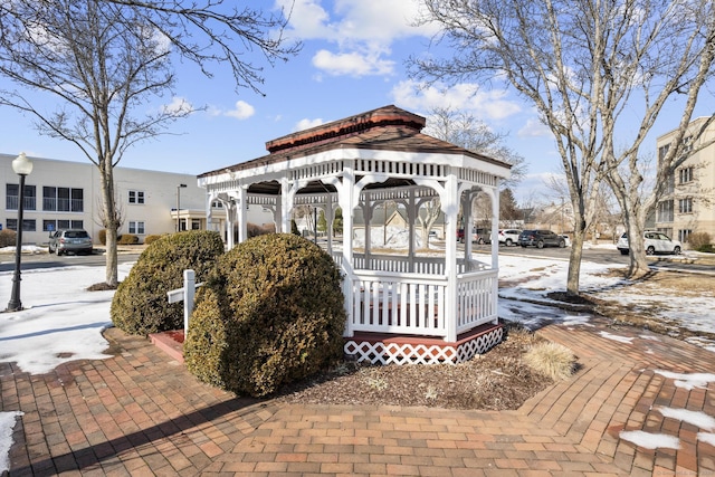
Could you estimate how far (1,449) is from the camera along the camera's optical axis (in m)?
3.12

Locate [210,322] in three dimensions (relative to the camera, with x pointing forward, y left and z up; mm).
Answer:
(4227, 1553, -886)

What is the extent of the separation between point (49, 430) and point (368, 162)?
14.4ft

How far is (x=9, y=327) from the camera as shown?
6695mm

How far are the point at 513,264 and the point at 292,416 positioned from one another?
18.8 m

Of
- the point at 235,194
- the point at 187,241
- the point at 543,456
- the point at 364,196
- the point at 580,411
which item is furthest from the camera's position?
the point at 364,196

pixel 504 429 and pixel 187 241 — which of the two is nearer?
pixel 504 429

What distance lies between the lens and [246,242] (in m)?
4.83

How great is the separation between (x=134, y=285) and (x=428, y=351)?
15.3 feet

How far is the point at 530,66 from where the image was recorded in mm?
11008

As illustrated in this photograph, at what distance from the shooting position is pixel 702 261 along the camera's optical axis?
834 inches

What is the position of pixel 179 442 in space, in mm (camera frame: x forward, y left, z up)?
(3266, 1456, -1670)

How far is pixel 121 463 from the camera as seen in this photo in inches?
117

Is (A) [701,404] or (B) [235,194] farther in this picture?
(B) [235,194]

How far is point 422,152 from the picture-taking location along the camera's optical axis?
5.31m

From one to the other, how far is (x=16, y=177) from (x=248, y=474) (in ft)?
122

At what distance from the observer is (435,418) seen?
3.78 meters

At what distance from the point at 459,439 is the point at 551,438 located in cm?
80

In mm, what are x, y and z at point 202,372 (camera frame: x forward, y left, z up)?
(4312, 1669, -1446)

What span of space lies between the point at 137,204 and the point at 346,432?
37.1 meters

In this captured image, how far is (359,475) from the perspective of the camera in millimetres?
2867

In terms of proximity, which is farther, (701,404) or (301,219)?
(301,219)

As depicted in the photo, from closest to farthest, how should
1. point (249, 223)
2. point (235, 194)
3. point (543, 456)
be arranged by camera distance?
point (543, 456)
point (235, 194)
point (249, 223)
